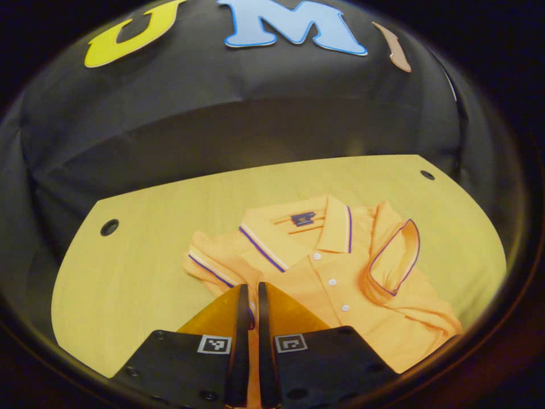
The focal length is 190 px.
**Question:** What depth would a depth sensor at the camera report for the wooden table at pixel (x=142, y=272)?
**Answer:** about 22.2 centimeters

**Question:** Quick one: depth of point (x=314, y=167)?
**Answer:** about 46.8 centimeters

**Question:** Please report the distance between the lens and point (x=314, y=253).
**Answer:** about 25.3 centimeters

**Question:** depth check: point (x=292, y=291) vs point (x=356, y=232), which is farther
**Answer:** point (x=356, y=232)

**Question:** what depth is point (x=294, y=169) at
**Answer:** about 46.1 centimeters

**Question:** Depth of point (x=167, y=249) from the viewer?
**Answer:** about 26.5 centimeters

